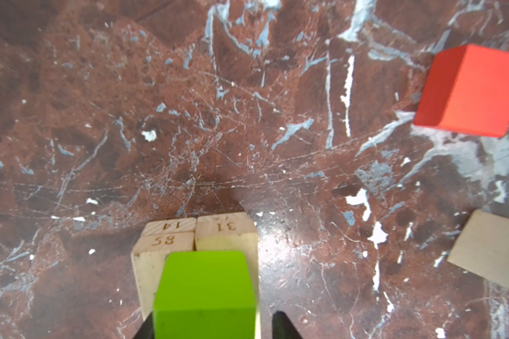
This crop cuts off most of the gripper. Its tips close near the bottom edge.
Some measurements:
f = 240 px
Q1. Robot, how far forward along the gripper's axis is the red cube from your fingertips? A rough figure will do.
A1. 4 centimeters or so.

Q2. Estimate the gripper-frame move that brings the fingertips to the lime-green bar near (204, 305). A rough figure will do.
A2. You'd move 0 centimeters left, 3 centimeters up and 1 centimeter back.

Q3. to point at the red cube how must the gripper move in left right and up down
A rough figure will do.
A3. Shift it 10 centimeters right and 8 centimeters up.

